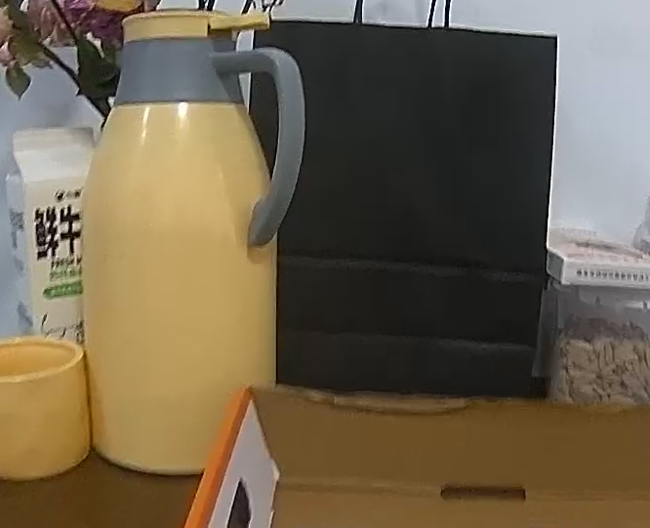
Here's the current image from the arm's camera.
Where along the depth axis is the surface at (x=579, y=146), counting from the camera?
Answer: 69.8 cm
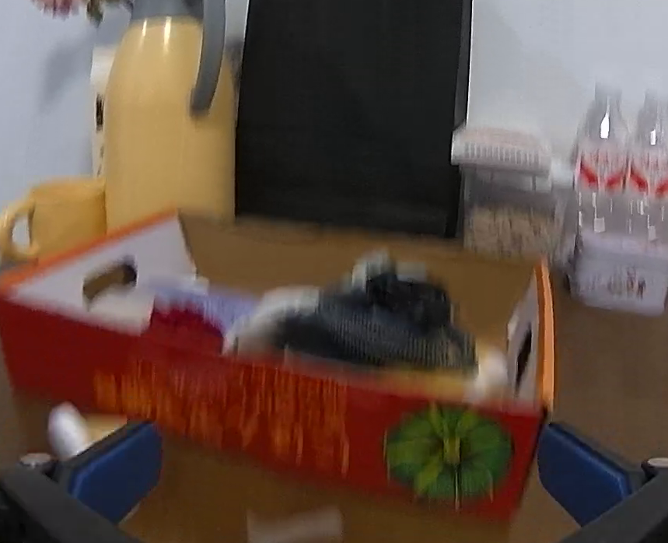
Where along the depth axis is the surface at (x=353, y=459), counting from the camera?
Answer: 26.8 cm
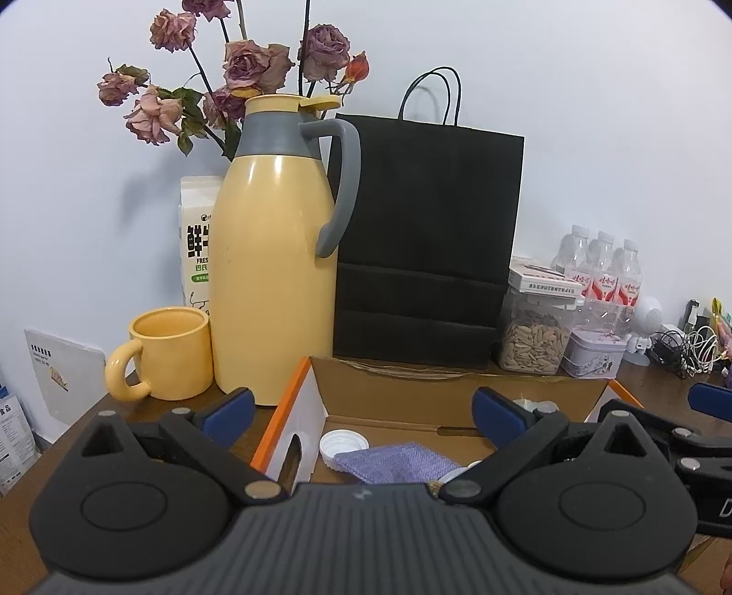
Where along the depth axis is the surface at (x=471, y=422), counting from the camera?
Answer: 32.3 cm
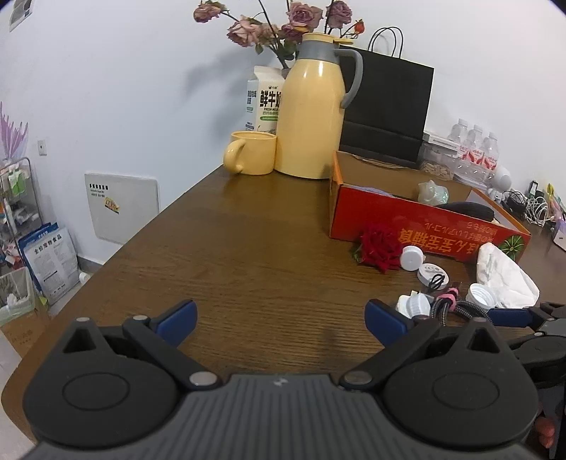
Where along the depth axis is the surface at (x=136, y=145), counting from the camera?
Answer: 83.2 cm
